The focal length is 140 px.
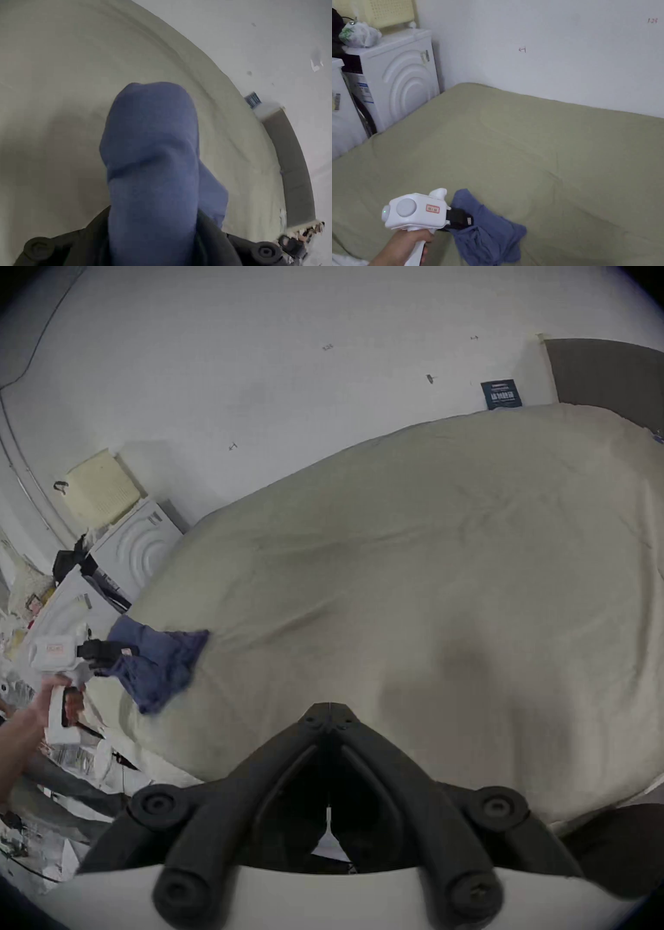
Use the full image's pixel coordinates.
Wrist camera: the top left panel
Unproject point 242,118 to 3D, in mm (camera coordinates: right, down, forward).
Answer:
(391, -73, 630)

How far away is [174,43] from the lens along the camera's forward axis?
47.8cm

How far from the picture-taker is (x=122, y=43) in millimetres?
244

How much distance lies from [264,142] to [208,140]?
0.86 metres

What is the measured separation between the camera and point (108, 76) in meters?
0.19

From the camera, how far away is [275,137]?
112.3 centimetres

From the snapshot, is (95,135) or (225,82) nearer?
(95,135)

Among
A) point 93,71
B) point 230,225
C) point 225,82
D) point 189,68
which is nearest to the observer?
point 93,71

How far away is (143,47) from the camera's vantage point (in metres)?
0.29

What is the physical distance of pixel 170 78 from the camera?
30.0 cm

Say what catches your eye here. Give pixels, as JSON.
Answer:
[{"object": "blue cloth", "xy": [152, 180]}]

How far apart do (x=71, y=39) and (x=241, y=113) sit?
0.76 meters

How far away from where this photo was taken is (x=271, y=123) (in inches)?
48.10

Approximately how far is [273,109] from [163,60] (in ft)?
5.06

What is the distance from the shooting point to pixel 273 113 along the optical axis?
4.072 ft

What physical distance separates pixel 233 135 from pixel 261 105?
1211 mm

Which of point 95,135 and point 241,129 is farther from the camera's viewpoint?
point 241,129

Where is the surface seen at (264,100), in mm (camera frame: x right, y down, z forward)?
(1043, -357, 1191)
